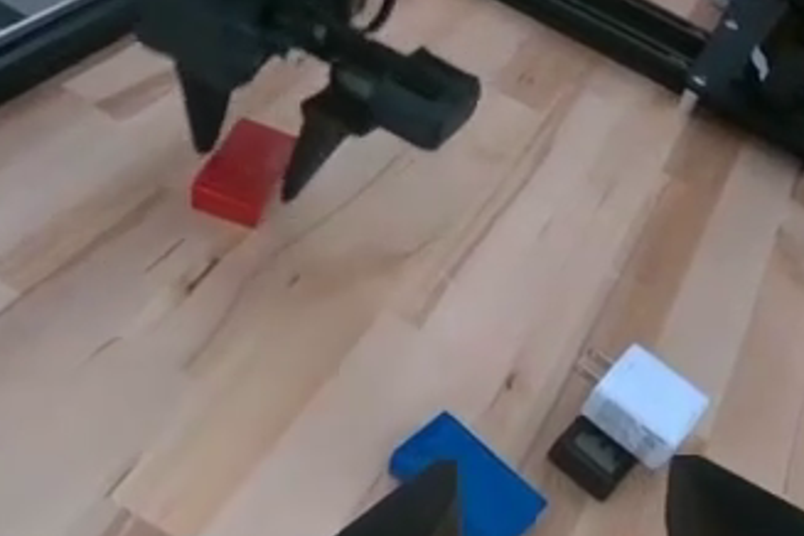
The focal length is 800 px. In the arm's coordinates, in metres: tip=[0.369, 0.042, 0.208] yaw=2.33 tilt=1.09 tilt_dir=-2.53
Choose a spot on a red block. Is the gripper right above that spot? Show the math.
Red block: at (237, 183)
Where the gripper would land: below the picture
Error right in the picture: about -0.101 m
Error up in the picture: about 0.275 m
Picture right, in the arm's axes = (cos(yaw), sin(yaw)) = (cos(2.33), sin(2.33)) = (-0.688, 0.725)
Picture up, in the arm's axes = (-sin(yaw), cos(yaw)) = (-0.725, -0.688)
Move = error right * picture right + error up * picture up = -0.101 * (-0.688, 0.725) + 0.275 * (-0.725, -0.688) = (-0.130, -0.262) m
Target = tip + move = (0.369, 0.042) + (-0.130, -0.262) = (0.239, -0.220) m
Length of the move = sqrt((-0.130)^2 + (-0.262)^2) = 0.292 m
Lined up (within 0.02 m)? 0.292 >= 0.02, so no
